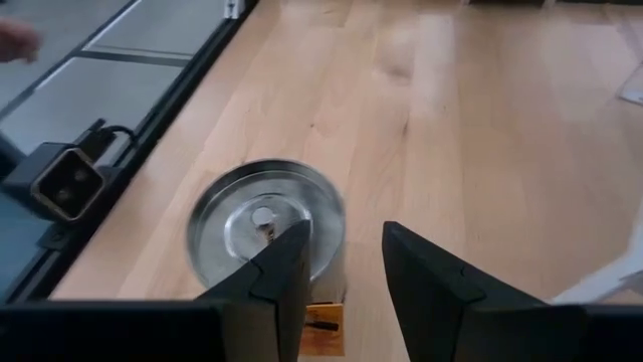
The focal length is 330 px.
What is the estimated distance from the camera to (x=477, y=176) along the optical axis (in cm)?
26.9

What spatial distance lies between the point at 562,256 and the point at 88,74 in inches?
87.36

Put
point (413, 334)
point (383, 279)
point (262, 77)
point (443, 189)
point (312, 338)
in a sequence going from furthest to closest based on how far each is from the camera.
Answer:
1. point (262, 77)
2. point (443, 189)
3. point (383, 279)
4. point (312, 338)
5. point (413, 334)

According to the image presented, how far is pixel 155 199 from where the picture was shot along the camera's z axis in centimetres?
27.2

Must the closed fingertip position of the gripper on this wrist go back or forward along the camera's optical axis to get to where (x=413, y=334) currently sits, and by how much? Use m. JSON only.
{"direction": "back", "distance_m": 0.028}

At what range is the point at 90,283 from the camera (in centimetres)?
23.0

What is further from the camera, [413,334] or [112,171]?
[112,171]

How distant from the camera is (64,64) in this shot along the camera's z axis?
1854 mm

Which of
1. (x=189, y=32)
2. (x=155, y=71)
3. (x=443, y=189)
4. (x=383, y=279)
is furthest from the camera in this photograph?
(x=189, y=32)

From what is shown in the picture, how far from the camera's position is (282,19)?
44.6 centimetres

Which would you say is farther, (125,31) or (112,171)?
(125,31)

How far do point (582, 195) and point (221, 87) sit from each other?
352 mm

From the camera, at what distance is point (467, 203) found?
0.833 ft

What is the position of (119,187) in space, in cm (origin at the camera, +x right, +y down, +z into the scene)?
(-17.4, 0.7, 28.0)

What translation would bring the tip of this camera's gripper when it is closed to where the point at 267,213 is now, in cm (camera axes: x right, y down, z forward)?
(-3.5, -0.3, 4.0)

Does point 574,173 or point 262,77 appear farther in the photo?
point 262,77

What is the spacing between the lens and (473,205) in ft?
0.828

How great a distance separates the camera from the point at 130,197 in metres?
0.275

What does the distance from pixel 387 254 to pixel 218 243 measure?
8.4cm

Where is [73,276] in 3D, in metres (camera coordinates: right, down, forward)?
(-0.179, 0.070, 0.234)

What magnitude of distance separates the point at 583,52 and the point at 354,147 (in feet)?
0.980

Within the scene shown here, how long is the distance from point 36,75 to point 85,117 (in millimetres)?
580

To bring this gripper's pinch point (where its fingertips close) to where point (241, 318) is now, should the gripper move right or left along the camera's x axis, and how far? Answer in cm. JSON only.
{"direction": "left", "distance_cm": 2.0}

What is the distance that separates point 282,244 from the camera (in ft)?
0.278

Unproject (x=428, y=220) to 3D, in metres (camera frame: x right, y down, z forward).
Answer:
(0.082, 0.031, 0.246)

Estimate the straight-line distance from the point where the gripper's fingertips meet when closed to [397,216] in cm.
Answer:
15.0

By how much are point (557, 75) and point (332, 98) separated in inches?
9.48
